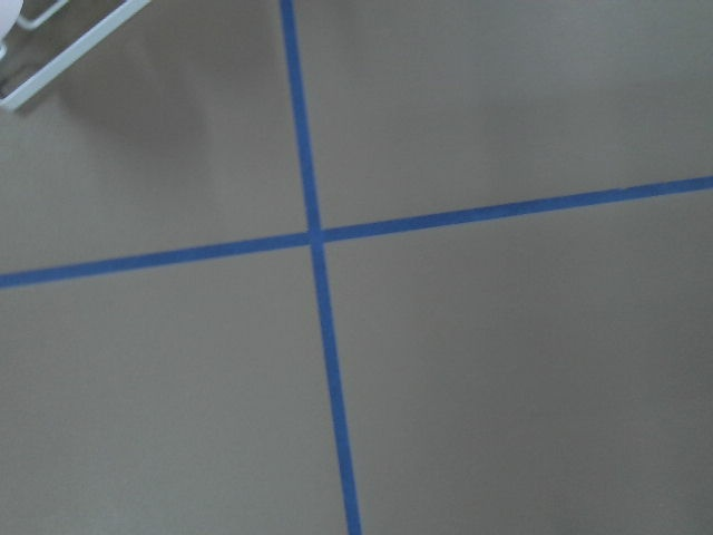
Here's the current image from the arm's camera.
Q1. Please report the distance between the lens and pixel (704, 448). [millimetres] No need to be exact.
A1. 391

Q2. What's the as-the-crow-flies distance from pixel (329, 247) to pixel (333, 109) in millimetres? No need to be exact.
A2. 102

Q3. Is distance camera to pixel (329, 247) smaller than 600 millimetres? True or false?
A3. true

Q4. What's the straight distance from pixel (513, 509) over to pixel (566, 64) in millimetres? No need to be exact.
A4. 336

